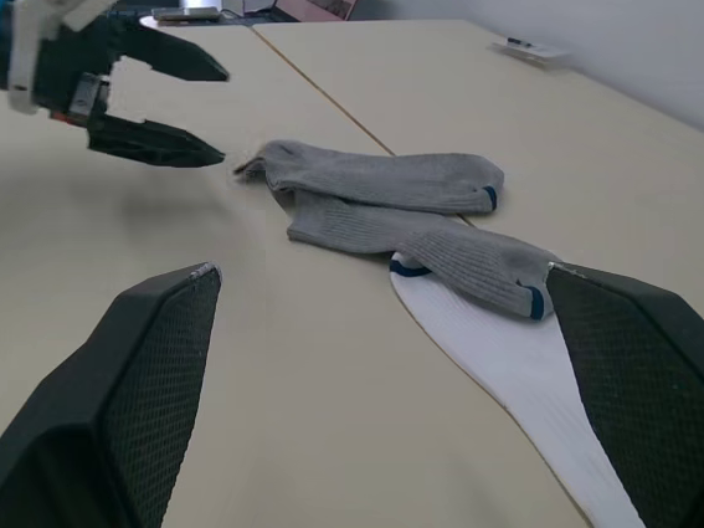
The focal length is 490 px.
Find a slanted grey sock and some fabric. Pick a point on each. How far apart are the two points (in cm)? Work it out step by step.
Slanted grey sock: at (440, 183), depth ≈ 36.5 cm
Fabric: at (517, 359), depth ≈ 25.0 cm
Offset across the image ≈ 10.3 cm
Depth offset = 36.5 − 25.0 = 11.5 cm
Straight-line distance = √(offset across the image² + depth offset²) = √(10.3² + 11.5²) = 15.4 cm
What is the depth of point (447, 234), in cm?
30.7
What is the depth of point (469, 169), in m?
0.384
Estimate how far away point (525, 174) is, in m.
0.419
